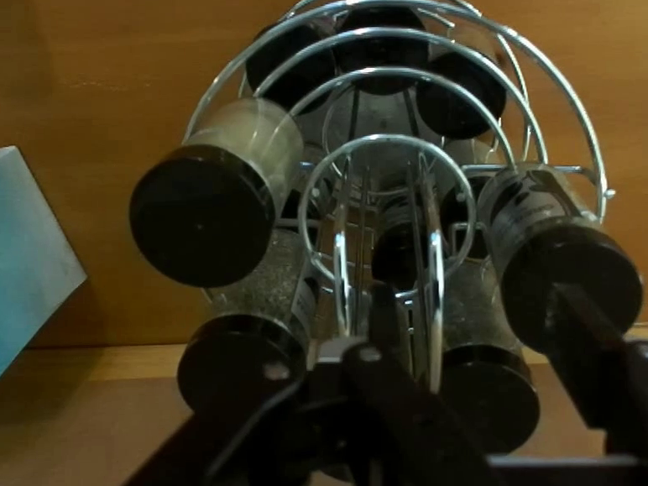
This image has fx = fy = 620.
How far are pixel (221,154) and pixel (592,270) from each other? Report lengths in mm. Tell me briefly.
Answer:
The Euclidean distance from pixel (221,154) to pixel (592,270) measures 118 millimetres.
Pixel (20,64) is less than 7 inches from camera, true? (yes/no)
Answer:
no
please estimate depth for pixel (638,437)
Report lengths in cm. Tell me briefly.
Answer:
From the viewpoint of this photo, pixel (638,437) is 9.0 centimetres away.
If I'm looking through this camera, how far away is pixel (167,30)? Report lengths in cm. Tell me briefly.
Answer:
The distance from the camera to pixel (167,30) is 38.1 centimetres.
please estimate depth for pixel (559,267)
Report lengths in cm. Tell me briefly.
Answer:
Along the camera's viewing axis, pixel (559,267) is 18.0 centimetres out.
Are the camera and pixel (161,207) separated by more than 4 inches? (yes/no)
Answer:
yes
